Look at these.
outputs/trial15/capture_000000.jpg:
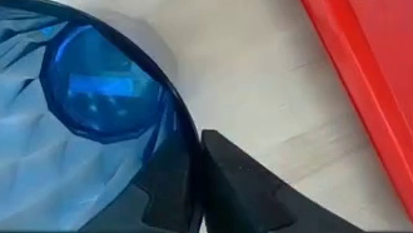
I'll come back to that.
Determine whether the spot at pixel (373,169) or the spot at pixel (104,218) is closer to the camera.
spot at pixel (104,218)
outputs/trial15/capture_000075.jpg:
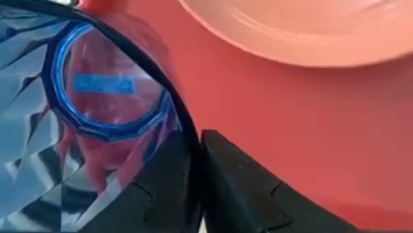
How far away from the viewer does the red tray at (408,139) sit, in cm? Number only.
28.8
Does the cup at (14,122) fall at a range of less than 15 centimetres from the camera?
yes
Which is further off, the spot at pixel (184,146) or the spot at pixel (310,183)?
spot at pixel (310,183)
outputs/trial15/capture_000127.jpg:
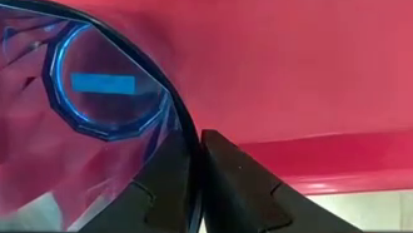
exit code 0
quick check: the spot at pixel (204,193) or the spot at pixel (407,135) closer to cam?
spot at pixel (204,193)
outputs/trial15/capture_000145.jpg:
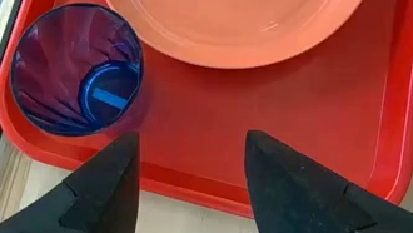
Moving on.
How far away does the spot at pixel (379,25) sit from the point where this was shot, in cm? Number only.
37.3
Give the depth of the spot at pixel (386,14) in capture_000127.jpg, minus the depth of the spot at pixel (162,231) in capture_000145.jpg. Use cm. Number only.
-15.7
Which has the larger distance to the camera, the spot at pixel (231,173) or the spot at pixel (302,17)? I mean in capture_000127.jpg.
spot at pixel (302,17)
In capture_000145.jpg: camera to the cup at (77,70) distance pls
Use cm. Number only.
34.2
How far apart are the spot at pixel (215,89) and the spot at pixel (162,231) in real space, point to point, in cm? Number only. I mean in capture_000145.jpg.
13.0
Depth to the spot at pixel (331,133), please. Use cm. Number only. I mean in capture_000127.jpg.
21.1
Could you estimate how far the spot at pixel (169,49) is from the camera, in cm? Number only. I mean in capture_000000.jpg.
19.7
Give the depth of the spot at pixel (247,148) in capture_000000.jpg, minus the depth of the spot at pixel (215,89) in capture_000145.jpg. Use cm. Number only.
-15.0
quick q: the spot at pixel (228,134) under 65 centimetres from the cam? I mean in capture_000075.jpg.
yes
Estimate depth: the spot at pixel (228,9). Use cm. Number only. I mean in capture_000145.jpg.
37.1
